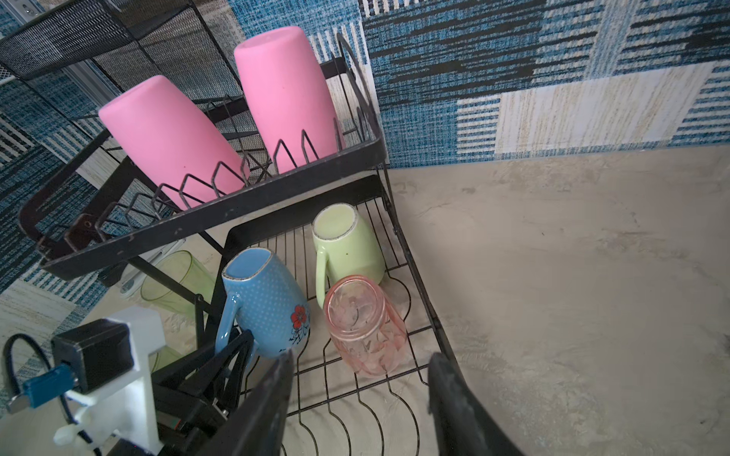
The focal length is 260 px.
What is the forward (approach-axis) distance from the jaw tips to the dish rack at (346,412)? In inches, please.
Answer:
4.3 in
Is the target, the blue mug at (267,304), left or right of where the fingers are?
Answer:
left
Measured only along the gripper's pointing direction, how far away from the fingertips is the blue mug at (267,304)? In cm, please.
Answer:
15.4 cm
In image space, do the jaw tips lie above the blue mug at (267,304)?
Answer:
no
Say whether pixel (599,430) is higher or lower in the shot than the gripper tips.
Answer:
lower
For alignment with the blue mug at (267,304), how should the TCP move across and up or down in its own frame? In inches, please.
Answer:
4.1 in left; 4.4 in down
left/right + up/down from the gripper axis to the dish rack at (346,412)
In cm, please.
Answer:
1.8 cm left; 22.0 cm down
